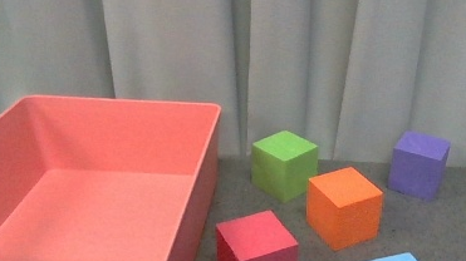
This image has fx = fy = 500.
The purple cube at (x=421, y=153) less wide than 3 centimetres?
[1] No
[2] Yes
Answer: [1] No
